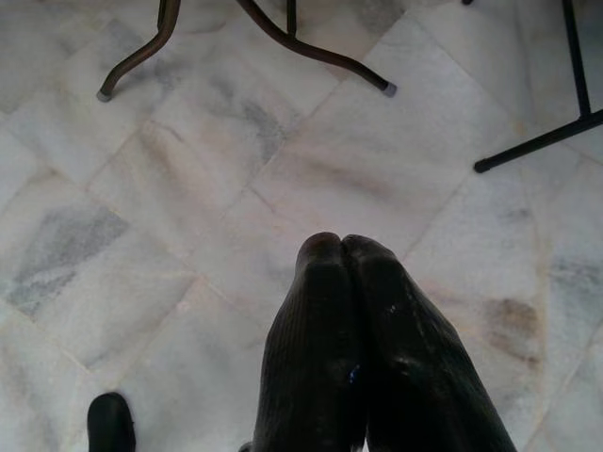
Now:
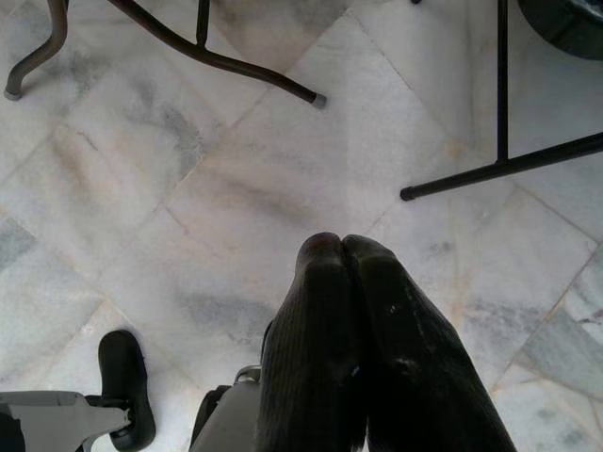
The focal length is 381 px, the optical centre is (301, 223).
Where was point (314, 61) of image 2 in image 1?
[379, 56]
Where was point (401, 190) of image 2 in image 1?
[475, 163]
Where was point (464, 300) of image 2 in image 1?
[547, 262]
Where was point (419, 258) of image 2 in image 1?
[499, 225]
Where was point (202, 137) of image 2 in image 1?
[281, 126]
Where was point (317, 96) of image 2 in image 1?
[388, 84]
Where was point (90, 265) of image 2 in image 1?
[182, 245]
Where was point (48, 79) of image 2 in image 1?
[135, 83]
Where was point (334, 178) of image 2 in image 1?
[409, 156]
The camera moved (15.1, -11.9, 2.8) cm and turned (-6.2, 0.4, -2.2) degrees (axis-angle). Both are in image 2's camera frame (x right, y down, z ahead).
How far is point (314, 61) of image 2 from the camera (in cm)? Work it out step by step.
Match in image 1: (379, 56)
Lens distortion: small
Corrected for the turn = (379, 56) rotated by (6.2, -0.4, 2.2) degrees = (388, 8)
Shift in x = 388 - 314 = 74 px
Pixels from centre = 388 - 301 = 87 px
Depth = (focal length * move right - pixels from centre * move ahead) / shift = (381 * 15.1 - 87 * 2.8) / 74 = (5753.1 - 243.6) / 74 = 5509.5 / 74 = 74.5 cm
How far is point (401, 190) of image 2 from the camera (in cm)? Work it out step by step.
Match in image 1: (475, 163)
Lens distortion: small
Corrected for the turn = (475, 163) rotated by (6.2, -0.4, 2.2) degrees = (479, 127)
Shift in x = 479 - 401 = 78 px
Pixels from centre = 479 - 301 = 178 px
Depth = (focal length * move right - pixels from centre * move ahead) / shift = (381 * 15.1 - 178 * 2.8) / 78 = (5753.1 - 498.4) / 78 = 5254.7 / 78 = 67.4 cm
